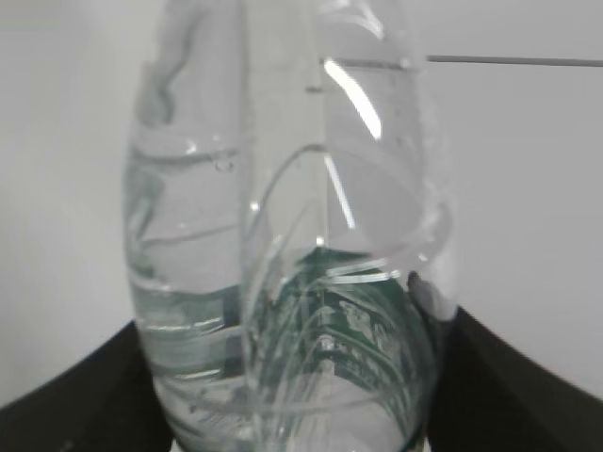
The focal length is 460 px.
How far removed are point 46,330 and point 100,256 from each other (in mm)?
72

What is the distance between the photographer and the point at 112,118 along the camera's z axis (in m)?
0.37

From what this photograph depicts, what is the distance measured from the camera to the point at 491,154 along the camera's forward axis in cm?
33.6

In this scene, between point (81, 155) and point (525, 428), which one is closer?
point (525, 428)

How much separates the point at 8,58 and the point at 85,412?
261mm

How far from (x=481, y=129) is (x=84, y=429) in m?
0.33

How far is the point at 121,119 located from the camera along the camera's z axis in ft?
1.25

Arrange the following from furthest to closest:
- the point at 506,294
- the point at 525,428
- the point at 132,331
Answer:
the point at 506,294 > the point at 132,331 > the point at 525,428

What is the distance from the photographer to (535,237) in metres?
0.33

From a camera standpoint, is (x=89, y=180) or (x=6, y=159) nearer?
(x=6, y=159)

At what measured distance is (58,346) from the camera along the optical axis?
1.043 ft

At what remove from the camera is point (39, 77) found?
0.29 meters

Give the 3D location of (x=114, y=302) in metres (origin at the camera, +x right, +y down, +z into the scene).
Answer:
(-0.156, 0.077, 0.383)

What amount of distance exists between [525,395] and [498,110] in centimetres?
30.5

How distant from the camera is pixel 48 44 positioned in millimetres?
293

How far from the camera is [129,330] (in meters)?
0.10

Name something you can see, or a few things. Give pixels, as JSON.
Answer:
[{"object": "clear bottle", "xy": [293, 283]}]

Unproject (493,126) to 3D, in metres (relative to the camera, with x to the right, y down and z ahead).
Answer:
(0.137, -0.060, 0.337)
